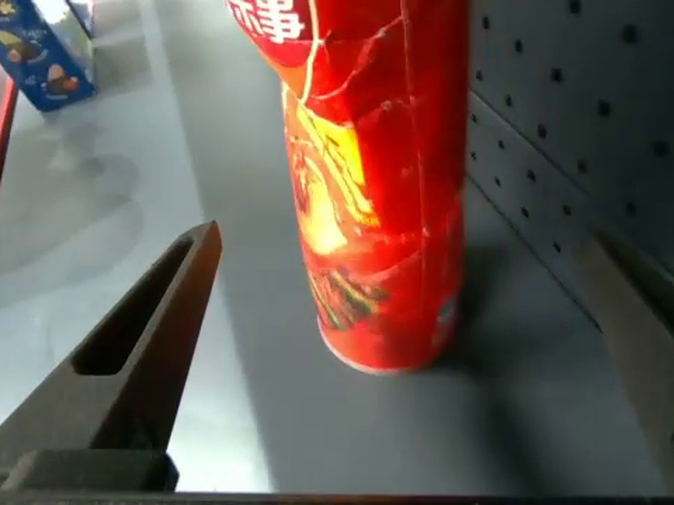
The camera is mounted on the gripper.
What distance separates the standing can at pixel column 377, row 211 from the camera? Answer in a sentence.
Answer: The distance between the lens and the standing can at pixel column 377, row 211 is 13.2 centimetres.
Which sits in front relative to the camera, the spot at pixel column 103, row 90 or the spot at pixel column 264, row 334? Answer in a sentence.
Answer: Out of the spot at pixel column 103, row 90 and the spot at pixel column 264, row 334, closest to the camera is the spot at pixel column 264, row 334.
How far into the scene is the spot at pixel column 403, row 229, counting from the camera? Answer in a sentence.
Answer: Along the camera's viewing axis, the spot at pixel column 403, row 229 is 13.7 centimetres out.
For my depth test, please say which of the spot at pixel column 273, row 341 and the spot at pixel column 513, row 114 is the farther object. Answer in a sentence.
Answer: Seen from the camera, of the spot at pixel column 273, row 341 and the spot at pixel column 513, row 114 the further one is the spot at pixel column 273, row 341.
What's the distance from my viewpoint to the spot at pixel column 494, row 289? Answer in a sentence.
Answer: The camera is separated from the spot at pixel column 494, row 289 by 22.9 centimetres.
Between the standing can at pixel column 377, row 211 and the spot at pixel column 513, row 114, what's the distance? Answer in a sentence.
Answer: In the real scene, the standing can at pixel column 377, row 211 and the spot at pixel column 513, row 114 are separated by 11.0 centimetres, point to point.
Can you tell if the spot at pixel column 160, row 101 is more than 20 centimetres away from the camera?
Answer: Yes
